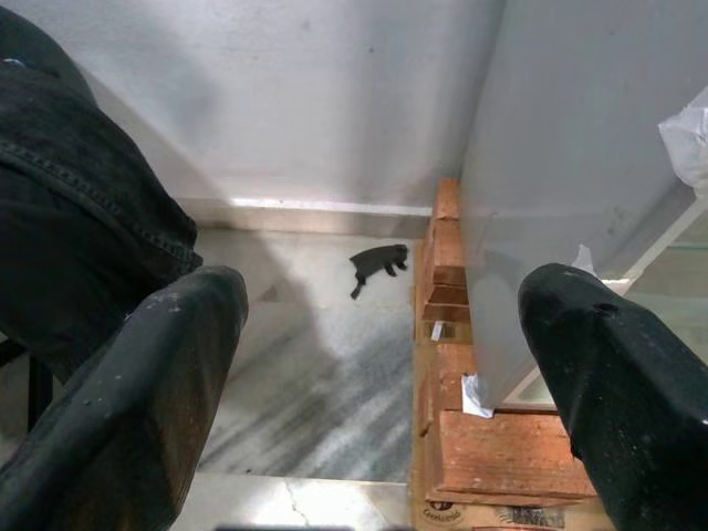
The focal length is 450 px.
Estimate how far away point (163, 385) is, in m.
0.061
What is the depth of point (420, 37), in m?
0.632
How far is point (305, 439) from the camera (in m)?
0.764
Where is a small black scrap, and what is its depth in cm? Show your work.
Location: (378, 266)
Opposite edges: (355, 277), (407, 246)
Apparent size = √((407 - 355)² + (277 - 246)²) = 61 px
Physical size ≈ 13.0 cm
Distance from the camera = focal length · physical size / apparent size = 450 · 13.0 / 61 = 95.9 cm
